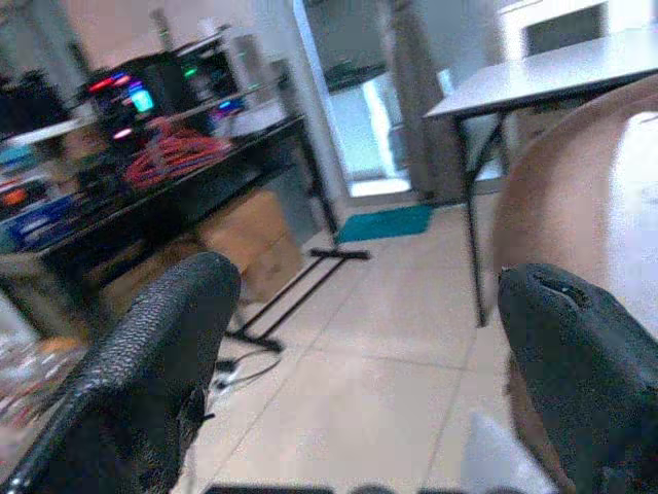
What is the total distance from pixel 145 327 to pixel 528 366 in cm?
7.5

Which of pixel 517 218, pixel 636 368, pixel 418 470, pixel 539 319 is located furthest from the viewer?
pixel 418 470

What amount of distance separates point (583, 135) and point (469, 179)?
0.405 meters

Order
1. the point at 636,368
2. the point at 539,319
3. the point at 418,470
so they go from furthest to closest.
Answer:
the point at 418,470
the point at 539,319
the point at 636,368

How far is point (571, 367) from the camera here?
2.92 inches

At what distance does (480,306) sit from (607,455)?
1328mm

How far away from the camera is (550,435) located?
8.1 centimetres

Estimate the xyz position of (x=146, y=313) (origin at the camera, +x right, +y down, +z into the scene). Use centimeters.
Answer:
(-3.1, 1.1, 6.8)

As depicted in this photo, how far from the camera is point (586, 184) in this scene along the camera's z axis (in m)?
0.705

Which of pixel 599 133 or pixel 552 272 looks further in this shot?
pixel 599 133

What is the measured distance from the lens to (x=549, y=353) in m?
0.080

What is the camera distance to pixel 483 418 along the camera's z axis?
0.679 m

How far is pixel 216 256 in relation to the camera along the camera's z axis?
0.104m

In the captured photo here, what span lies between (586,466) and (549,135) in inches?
32.76

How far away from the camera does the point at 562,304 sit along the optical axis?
7.7 cm

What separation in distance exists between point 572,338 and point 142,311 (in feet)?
0.243

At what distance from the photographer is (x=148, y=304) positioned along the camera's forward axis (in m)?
0.069

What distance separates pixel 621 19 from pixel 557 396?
5.459ft

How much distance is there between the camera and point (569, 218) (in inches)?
26.60

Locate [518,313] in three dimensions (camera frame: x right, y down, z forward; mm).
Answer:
(39, 14, 89)

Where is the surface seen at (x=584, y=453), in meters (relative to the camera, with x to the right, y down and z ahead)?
(0.042, 0.035, 0.070)

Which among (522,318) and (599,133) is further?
(599,133)

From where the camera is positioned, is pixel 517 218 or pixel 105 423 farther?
pixel 517 218
